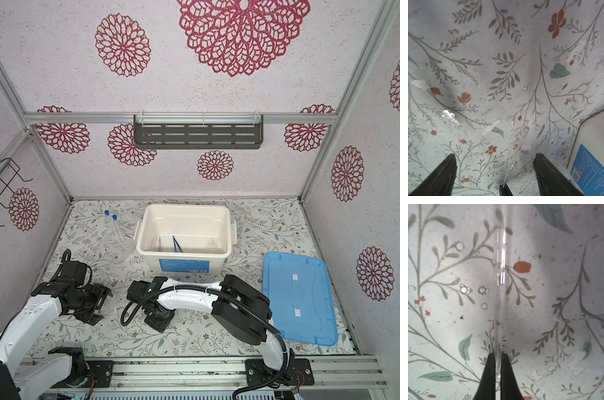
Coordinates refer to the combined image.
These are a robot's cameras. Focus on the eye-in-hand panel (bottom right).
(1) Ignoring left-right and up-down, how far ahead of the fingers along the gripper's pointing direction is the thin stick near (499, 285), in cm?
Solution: 1.1 cm
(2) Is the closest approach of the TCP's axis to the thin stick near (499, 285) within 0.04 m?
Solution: No
